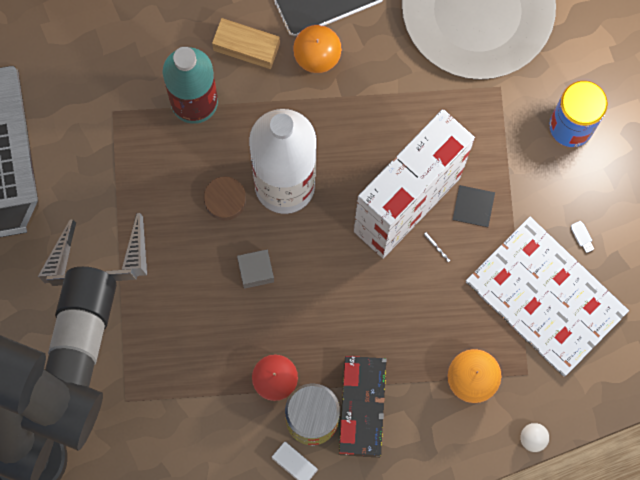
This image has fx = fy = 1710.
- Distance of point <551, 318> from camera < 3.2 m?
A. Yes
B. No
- A.
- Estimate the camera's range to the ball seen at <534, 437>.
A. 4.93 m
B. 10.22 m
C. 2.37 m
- C.
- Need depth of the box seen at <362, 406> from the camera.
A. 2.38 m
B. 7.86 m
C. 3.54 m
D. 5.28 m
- A.
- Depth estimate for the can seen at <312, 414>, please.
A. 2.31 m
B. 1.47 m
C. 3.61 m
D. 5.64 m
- A.
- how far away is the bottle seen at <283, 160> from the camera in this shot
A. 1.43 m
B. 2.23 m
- B.
